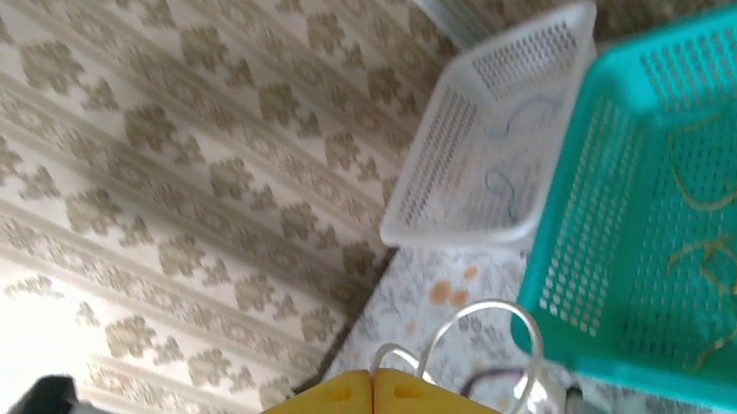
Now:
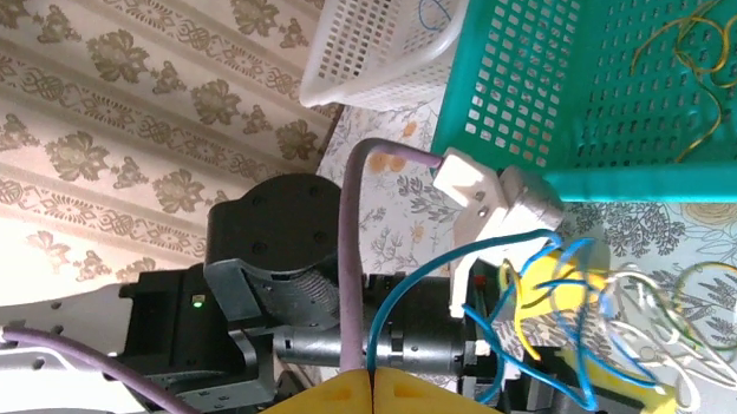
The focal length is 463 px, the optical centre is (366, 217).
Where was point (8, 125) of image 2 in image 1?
[135, 226]
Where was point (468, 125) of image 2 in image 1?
[541, 301]
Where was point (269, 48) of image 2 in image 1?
[348, 180]
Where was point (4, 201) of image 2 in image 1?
[115, 288]
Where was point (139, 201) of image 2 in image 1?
[221, 297]
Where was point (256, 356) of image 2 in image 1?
moved
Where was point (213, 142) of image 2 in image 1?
[290, 253]
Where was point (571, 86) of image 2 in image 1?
[617, 273]
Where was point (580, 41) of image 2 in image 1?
[625, 238]
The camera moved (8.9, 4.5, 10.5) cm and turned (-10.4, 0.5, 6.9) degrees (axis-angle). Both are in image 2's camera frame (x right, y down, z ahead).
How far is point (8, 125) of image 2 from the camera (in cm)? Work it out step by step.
Same point in image 1: (135, 226)
Lens distortion: small
Without the rotation = (135, 226) rotated by (10.4, -0.5, -6.9) degrees = (126, 170)
Parallax in x = 126 - 8 = 118 px
Pixels from centre = 126 - 366 = -240 px
Depth = (focal length * move right - pixels from centre * move ahead) / parallax = (463 * 8.9 - (-240) * 10.5) / 118 = (4120.7 - (-2520)) / 118 = 6640.7 / 118 = 56.3 cm
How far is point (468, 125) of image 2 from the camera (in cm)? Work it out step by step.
Same point in image 1: (541, 301)
Lens distortion: small
Without the rotation = (541, 301) rotated by (10.4, -0.5, -6.9) degrees = (538, 195)
Parallax in x = 538 - 468 = 70 px
Pixels from centre = 538 - 366 = 172 px
Depth = (focal length * move right - pixels from centre * move ahead) / parallax = (463 * 8.9 - 172 * 10.5) / 70 = (4120.7 - 1806) / 70 = 2314.7 / 70 = 33.1 cm
